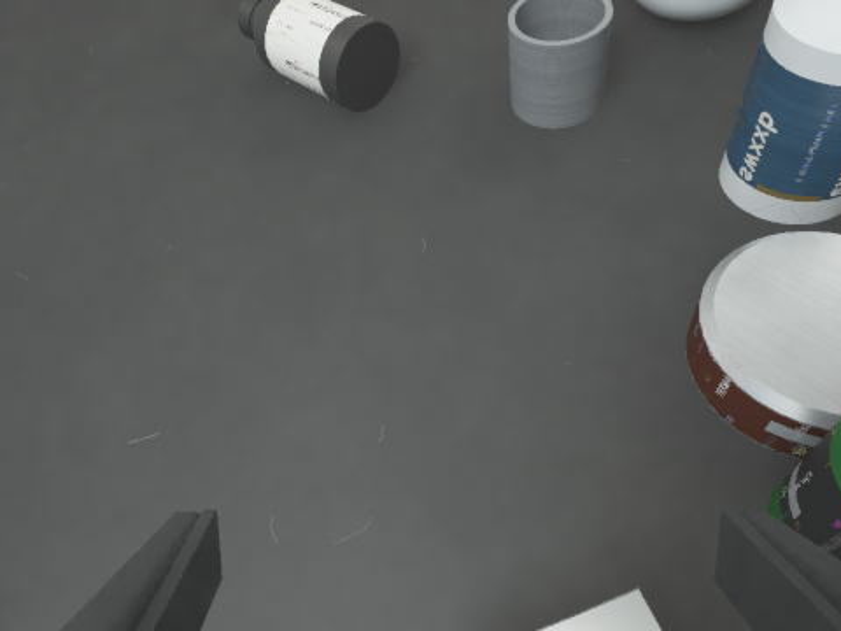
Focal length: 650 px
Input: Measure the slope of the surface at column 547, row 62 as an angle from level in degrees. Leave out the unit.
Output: 90
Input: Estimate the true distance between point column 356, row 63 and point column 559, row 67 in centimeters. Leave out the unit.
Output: 11
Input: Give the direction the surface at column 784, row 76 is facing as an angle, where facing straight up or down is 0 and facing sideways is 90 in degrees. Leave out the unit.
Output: 90
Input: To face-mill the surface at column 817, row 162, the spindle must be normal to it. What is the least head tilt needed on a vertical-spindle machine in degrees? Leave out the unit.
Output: 90
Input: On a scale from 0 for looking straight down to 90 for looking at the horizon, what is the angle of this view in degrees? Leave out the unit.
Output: 34
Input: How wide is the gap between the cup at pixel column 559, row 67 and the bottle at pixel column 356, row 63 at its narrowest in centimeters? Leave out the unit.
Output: 7
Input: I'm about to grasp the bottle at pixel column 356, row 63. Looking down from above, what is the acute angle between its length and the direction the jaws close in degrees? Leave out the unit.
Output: 45
